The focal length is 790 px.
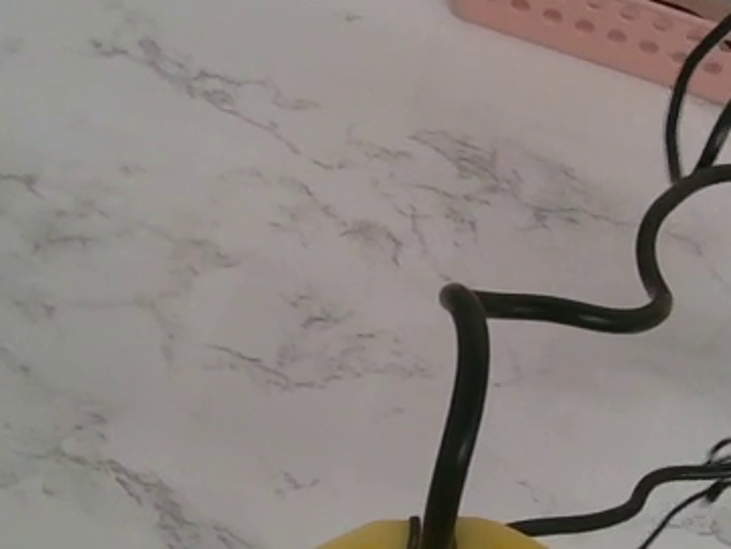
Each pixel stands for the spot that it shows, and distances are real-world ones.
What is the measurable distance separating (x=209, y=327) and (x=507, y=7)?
189mm

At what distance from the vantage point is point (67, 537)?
263 mm

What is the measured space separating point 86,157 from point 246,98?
0.069m

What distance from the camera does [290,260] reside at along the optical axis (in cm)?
31.1

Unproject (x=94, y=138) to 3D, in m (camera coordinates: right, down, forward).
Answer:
(-0.108, -0.054, 0.327)

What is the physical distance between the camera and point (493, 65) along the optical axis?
35.9cm

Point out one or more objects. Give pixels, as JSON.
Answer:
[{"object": "black cable", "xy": [468, 367]}]

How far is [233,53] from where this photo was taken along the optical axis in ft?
1.147

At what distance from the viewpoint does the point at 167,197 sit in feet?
1.044

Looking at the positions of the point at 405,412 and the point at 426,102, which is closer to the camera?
the point at 405,412

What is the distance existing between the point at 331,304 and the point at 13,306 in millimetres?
115

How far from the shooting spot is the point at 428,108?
0.346 meters

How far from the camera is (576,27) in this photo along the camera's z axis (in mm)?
344

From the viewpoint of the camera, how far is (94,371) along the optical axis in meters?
0.287

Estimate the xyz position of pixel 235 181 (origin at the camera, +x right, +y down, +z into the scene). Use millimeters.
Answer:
(-51, -37, 324)

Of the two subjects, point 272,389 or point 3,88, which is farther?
point 3,88

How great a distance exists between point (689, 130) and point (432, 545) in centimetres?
32.1

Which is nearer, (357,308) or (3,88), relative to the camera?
(357,308)
